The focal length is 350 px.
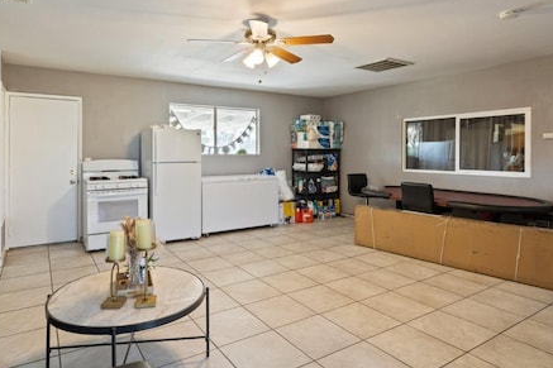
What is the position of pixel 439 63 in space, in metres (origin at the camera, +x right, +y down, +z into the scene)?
(2.17, -1.63, 4.81)

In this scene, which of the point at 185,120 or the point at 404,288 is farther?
the point at 185,120

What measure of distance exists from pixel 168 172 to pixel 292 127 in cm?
298

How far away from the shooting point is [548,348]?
102 inches

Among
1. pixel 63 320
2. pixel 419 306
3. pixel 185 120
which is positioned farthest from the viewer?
pixel 185 120

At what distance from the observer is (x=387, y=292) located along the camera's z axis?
11.4 feet

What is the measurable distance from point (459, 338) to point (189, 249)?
3.31 metres

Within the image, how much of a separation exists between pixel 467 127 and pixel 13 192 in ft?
21.3

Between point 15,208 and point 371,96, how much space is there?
604cm

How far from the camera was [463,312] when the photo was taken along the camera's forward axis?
309 centimetres

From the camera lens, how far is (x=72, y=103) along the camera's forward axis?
4.85 metres

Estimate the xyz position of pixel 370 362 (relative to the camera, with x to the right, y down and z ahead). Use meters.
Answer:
(0.58, 1.12, 2.36)

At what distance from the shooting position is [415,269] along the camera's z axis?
13.6 ft

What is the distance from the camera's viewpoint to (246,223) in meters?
5.94

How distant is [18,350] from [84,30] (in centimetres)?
279

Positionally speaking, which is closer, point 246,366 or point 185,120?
point 246,366

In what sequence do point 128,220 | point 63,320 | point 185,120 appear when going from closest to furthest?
point 63,320, point 128,220, point 185,120

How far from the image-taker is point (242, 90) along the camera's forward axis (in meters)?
6.45

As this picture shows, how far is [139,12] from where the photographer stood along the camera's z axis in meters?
2.85

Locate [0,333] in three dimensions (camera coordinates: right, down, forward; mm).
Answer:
(-2016, 1082, 2499)

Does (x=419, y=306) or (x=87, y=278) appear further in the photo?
(x=419, y=306)

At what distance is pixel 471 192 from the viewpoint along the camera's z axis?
210 inches

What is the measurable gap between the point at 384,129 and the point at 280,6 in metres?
4.17
